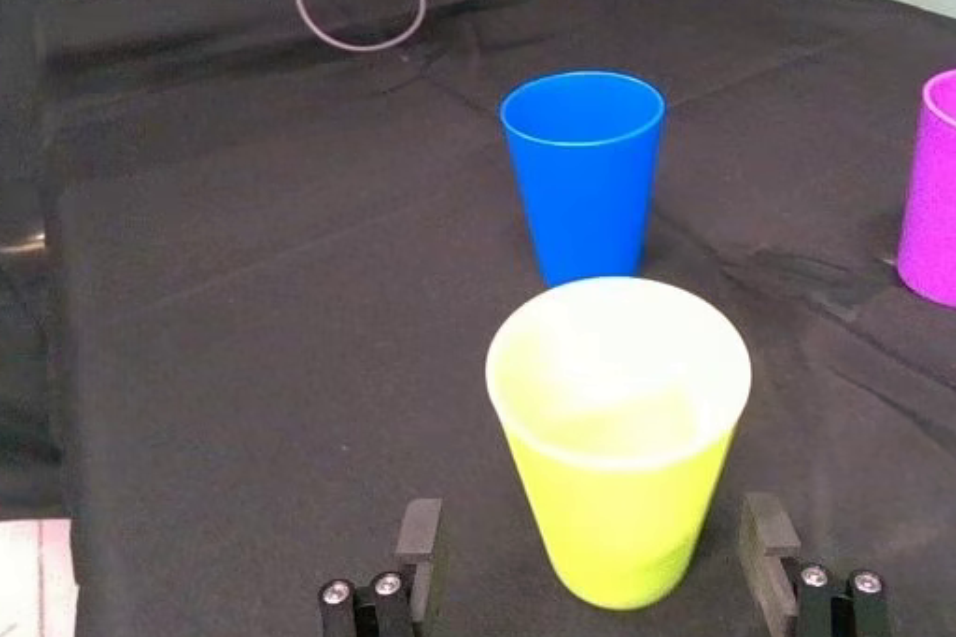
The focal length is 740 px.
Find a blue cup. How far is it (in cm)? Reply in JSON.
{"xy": [583, 127], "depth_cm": 32.4}
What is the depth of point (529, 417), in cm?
19.6
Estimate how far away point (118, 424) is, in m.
0.287
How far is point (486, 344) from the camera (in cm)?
30.7
